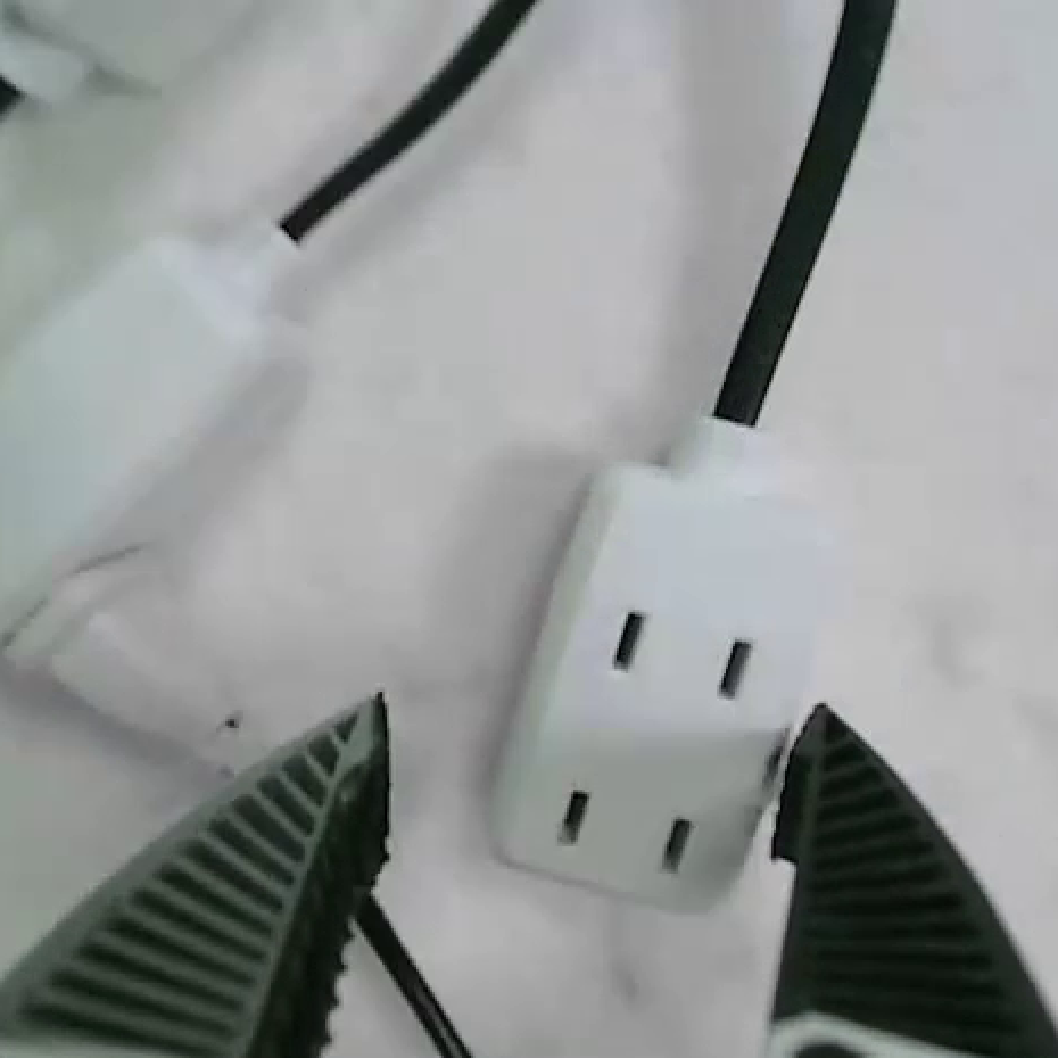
Once the image is turned upside down by a half-turn rotation, is the white two-prong plug on the left or right of the white outlet socket block at pixel 658,683?
Answer:
Right.
To swap the places of the white two-prong plug and the white outlet socket block at pixel 658,683, which way in the image must the white outlet socket block at pixel 658,683 move, left or right?
Answer:
Left.
